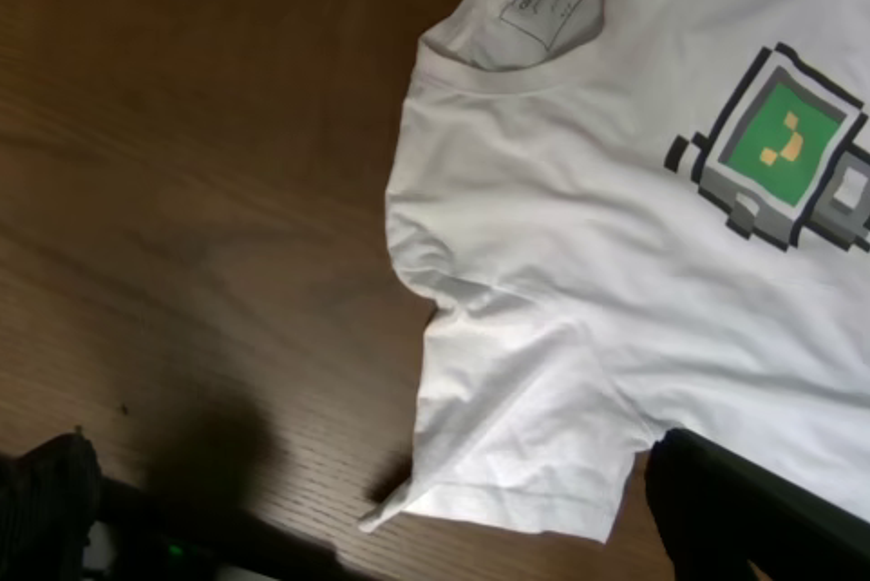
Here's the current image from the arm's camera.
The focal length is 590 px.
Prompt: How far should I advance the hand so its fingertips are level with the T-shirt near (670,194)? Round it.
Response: 26 centimetres.

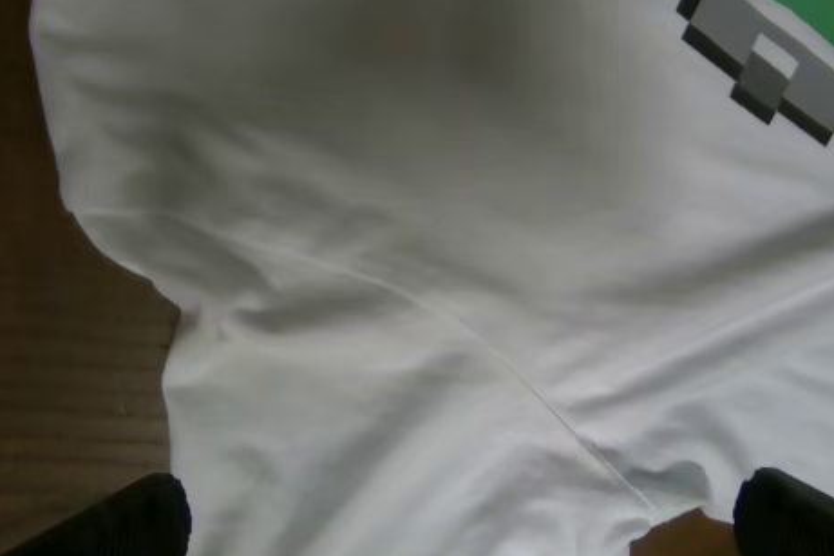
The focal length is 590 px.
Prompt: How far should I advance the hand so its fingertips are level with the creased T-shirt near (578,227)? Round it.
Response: 11 centimetres.

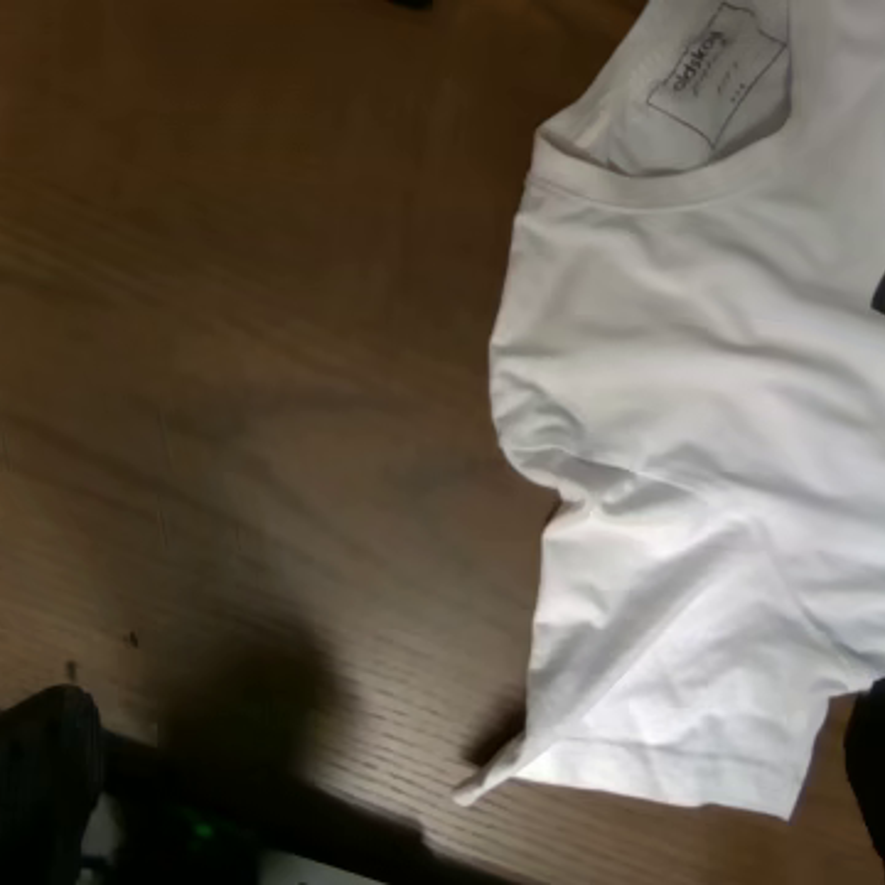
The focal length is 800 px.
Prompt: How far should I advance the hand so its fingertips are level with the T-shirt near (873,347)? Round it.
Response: 26 centimetres.

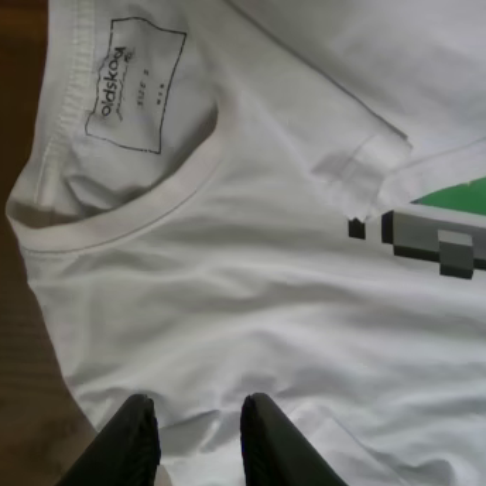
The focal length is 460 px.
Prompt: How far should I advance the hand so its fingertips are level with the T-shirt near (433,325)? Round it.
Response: 14 centimetres.

